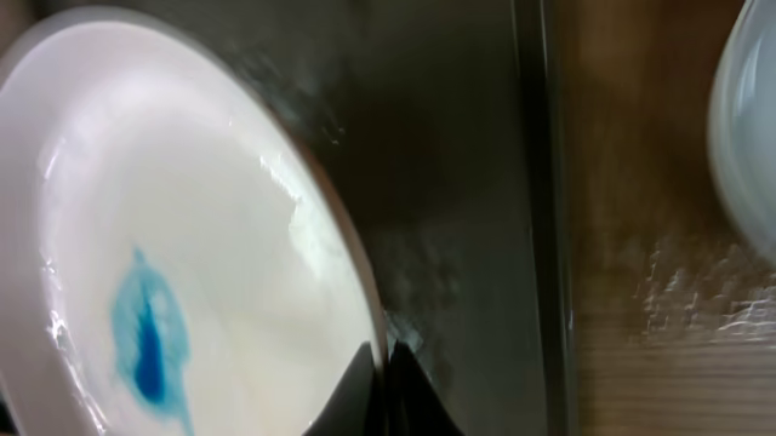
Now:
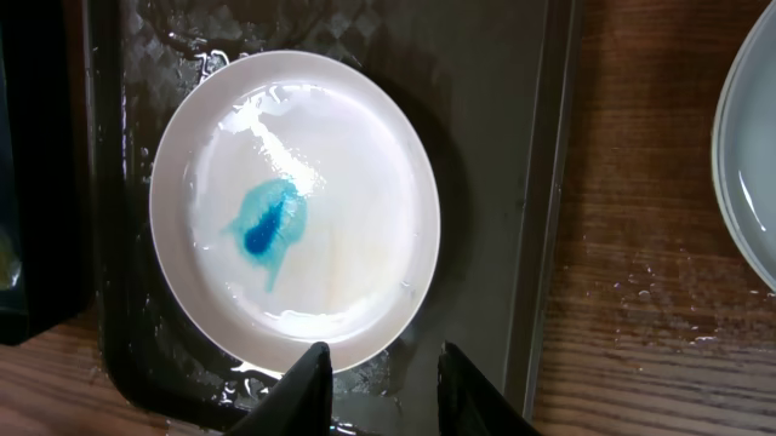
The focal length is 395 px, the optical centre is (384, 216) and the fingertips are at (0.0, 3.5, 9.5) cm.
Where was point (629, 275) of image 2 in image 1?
[650, 277]
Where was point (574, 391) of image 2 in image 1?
[614, 394]
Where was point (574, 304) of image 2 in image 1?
[599, 314]
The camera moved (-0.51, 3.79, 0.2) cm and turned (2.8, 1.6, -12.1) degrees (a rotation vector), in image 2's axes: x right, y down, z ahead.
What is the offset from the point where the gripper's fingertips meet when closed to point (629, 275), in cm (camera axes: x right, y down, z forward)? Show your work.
In image 1: (650, 277)
Lens distortion: small
Corrected for the turn = (650, 277) rotated by (-2.8, -1.6, 12.1) degrees = (617, 349)
Shift in y = 349 - 275 = 74 px
Pixels from centre = 349 - 216 = 133 px
Depth = (focal length * move down - pixels from centre * move ahead) / shift = (395 * 3.79 - 133 * 0.2) / 74 = (1497.05 - 26.6) / 74 = 1470.45 / 74 = 19.9 cm
Right of the camera ≈ 12.5 cm
Down from the camera ≈ 3.0 cm
Offset = (right, down, depth) - fingertips = (12.5, 3.0, 19.9) - (0.0, 3.5, 9.5) = (12.5, -0.5, 10.4) cm
Between the fingers? no
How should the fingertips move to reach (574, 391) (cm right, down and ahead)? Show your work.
In image 1: (614, 394)
Lens distortion: small
Corrected for the turn = (614, 394) rotated by (-2.8, -1.6, 12.1) degrees = (561, 459)
Shift in y = 459 - 391 = 68 px
Pixels from centre = 459 - 216 = 243 px
Depth = (focal length * move down - pixels from centre * move ahead) / shift = (395 * 3.79 - 243 * 0.2) / 68 = (1497.05 - 48.6) / 68 = 1448.45 / 68 = 21.3 cm
Right of the camera ≈ 10.3 cm
Down from the camera ≈ 9.6 cm
Offset = (right, down, depth) - fingertips = (10.3, 9.6, 21.3) - (0.0, 3.5, 9.5) = (10.3, 6.1, 11.8) cm
Between the fingers? no
